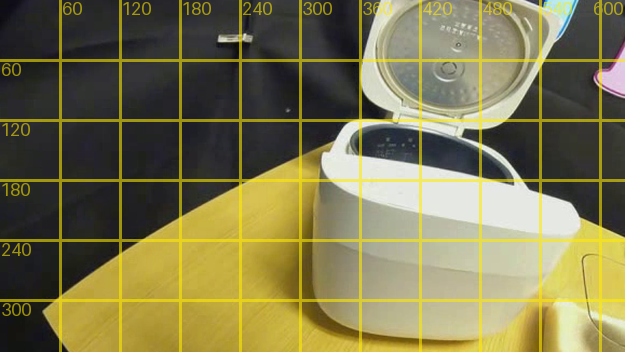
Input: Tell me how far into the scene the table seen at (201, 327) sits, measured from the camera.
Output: Roughly 12.5in from the viewpoint.
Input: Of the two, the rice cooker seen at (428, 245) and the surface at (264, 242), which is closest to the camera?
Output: The rice cooker seen at (428, 245) is in front.
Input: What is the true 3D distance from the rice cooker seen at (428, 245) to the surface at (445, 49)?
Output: Roughly 13.2in in a straight line.
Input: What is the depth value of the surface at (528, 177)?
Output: Looks like 27.2in.
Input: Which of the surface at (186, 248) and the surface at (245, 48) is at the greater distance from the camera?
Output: The surface at (245, 48) is the more distant one.
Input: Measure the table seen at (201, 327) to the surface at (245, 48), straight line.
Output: Somewhere around 32.8in.
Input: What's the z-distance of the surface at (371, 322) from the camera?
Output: Around 11.3in.
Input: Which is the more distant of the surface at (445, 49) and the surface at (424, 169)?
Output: My answer is the surface at (445, 49).
